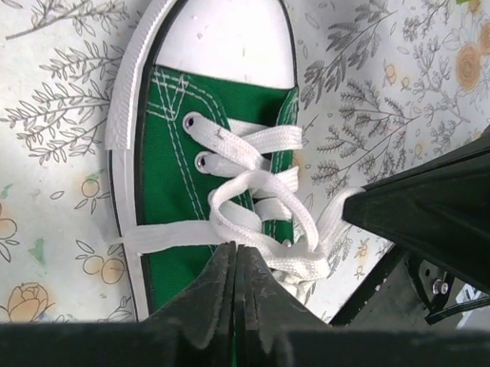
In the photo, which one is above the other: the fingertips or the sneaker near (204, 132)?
The sneaker near (204, 132)

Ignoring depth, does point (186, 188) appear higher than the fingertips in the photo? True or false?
True

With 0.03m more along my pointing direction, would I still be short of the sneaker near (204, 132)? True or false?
True

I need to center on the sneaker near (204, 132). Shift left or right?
Left!

